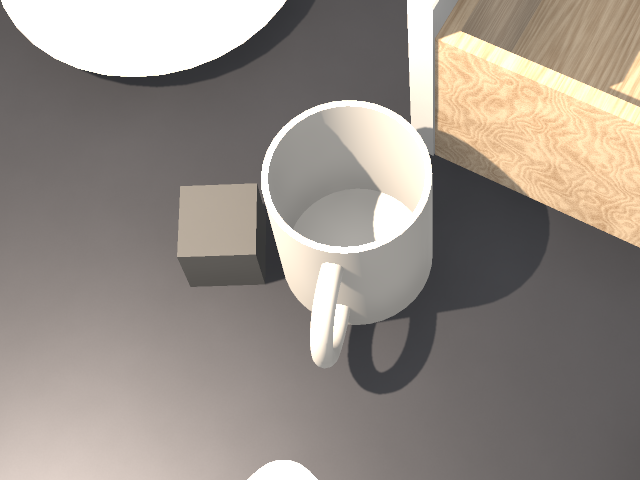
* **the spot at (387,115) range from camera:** 0.580 m
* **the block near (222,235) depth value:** 0.617 m
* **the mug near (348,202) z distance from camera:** 0.655 m
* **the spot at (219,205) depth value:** 0.624 m
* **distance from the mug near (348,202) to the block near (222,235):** 0.073 m
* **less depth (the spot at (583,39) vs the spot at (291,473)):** the spot at (291,473)
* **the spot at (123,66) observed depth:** 0.680 m
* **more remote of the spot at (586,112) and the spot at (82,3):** the spot at (82,3)
